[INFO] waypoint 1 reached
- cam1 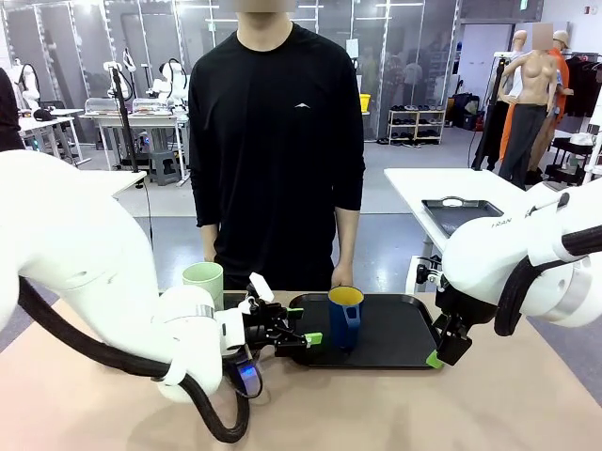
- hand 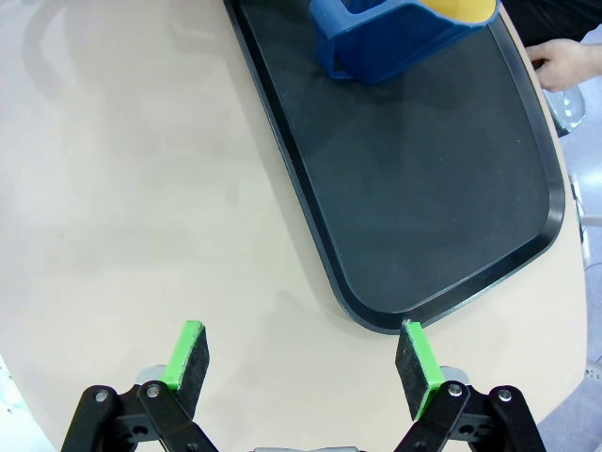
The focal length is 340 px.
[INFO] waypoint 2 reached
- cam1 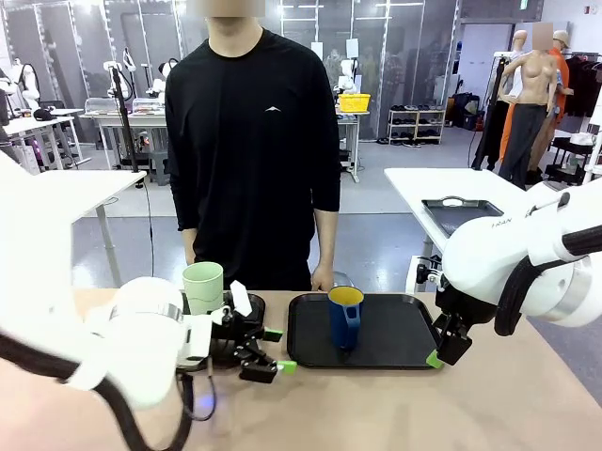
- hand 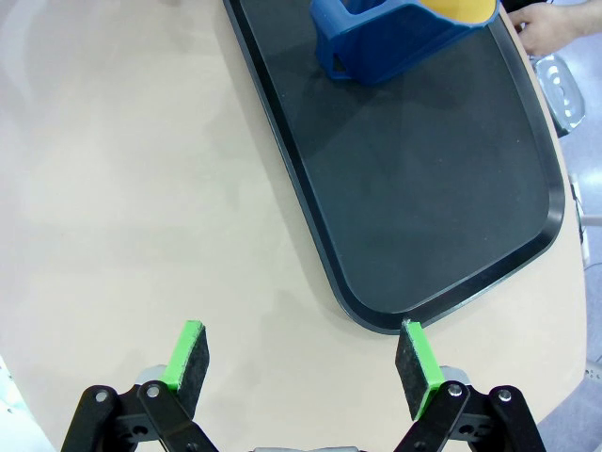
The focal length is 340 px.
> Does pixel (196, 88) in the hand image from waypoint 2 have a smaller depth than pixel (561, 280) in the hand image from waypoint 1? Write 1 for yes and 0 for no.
1
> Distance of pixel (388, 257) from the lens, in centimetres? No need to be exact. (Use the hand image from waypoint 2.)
roughly 25 centimeters
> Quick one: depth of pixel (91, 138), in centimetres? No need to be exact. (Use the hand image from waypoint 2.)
roughly 21 centimeters
